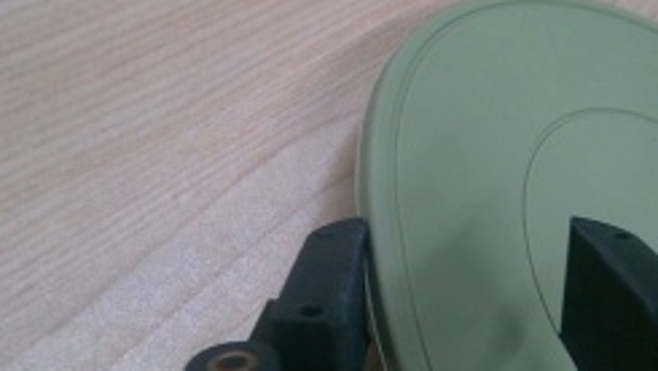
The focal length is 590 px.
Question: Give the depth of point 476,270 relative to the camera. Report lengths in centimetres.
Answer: 11cm

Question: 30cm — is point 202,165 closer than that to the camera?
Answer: yes

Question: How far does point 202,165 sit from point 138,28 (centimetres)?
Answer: 4cm

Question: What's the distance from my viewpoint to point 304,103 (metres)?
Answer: 0.15m

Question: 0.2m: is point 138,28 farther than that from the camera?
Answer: no

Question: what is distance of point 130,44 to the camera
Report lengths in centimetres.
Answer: 14cm

